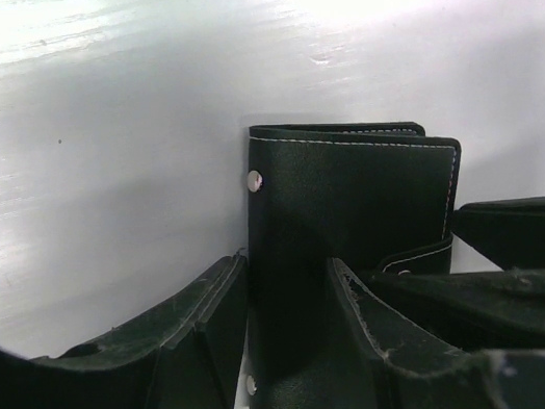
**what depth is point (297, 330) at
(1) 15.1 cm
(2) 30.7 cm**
1

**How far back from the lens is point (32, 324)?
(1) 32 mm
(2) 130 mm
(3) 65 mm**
2

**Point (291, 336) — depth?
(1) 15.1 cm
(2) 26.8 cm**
1

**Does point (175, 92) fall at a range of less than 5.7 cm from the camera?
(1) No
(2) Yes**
1

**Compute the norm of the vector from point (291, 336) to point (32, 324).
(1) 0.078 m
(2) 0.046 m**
1

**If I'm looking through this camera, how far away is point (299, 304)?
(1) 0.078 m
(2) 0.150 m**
2

